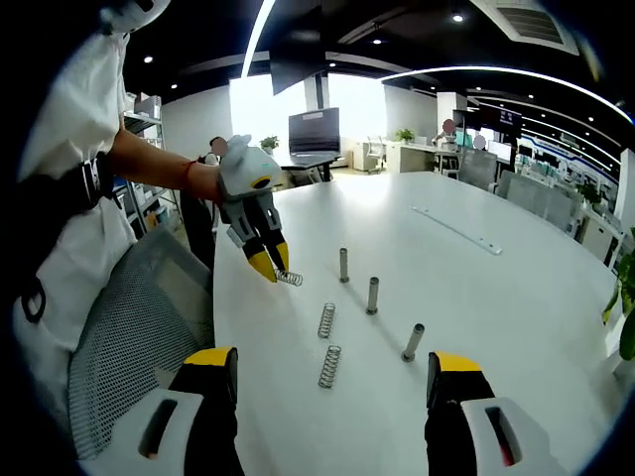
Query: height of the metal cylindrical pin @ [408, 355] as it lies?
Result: Approximately 6 cm
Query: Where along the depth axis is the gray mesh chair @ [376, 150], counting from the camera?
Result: Approximately 397 cm
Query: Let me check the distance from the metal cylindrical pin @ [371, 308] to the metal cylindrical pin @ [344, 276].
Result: Approximately 8 cm
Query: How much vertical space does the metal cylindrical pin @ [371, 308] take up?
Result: Approximately 6 cm
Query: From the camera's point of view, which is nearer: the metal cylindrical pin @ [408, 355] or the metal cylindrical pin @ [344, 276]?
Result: The metal cylindrical pin @ [408, 355]
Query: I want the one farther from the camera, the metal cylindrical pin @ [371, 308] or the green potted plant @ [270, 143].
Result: The green potted plant
